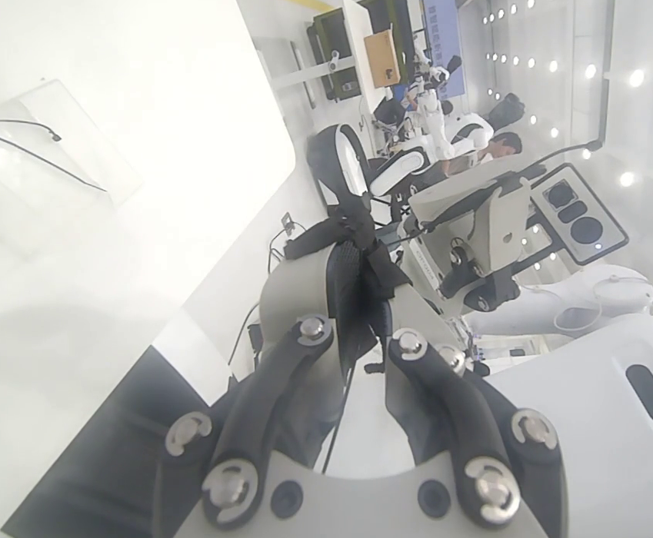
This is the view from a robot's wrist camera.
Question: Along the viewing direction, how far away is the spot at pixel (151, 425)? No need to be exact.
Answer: 71 cm, roughly.

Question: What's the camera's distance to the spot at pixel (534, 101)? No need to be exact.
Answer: Approximately 562 cm.

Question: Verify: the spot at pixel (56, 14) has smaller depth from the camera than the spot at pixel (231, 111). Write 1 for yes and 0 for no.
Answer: 1

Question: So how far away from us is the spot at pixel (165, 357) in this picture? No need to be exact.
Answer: Estimated at 76 cm.

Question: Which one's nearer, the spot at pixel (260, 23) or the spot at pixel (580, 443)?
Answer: The spot at pixel (580, 443), by the look of it.

